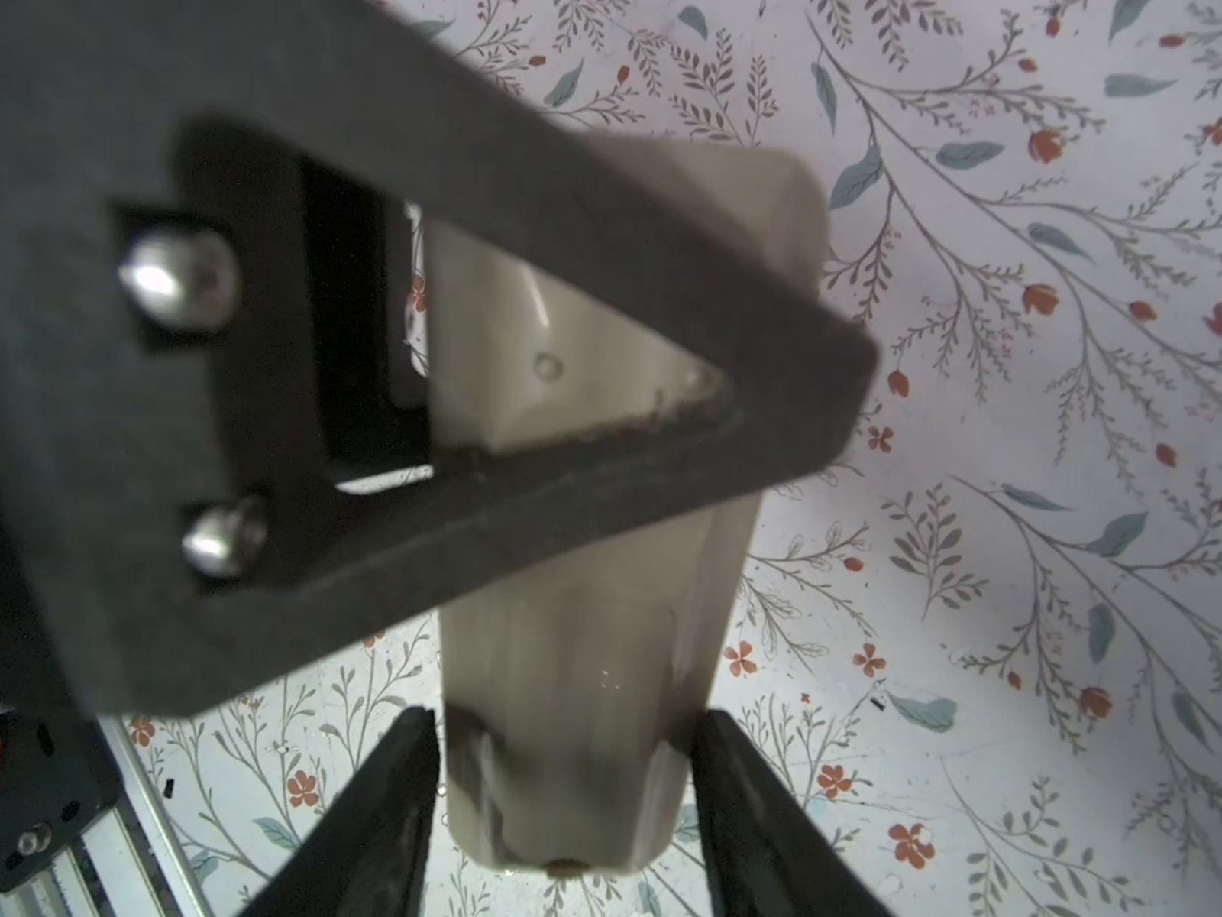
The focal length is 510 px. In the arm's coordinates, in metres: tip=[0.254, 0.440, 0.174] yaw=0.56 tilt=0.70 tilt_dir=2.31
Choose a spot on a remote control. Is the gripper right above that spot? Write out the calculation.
Remote control: pixel (583, 635)
Going straight down, the gripper lands at: (559, 739)
Error right in the picture ≈ 0.006 m
Error up in the picture ≈ 0.020 m
Picture right, in the arm's axes = (cos(yaw), sin(yaw)) = (cos(0.56), sin(0.56)) = (0.847, 0.531)
Picture up, in the arm's axes = (-sin(yaw), cos(yaw)) = (-0.531, 0.847)
Move = error right · picture right + error up · picture up = 0.006 · (0.847, 0.531) + 0.020 · (-0.531, 0.847) = (-0.006, 0.020) m
Goal = tip + move = (0.254, 0.440) + (-0.006, 0.020) = (0.248, 0.460) m
Distance to move = √((-0.006)² + 0.020²) = 0.021 m
Lined up (within 0.02 m)? 0.021 ≥ 0.02, so no
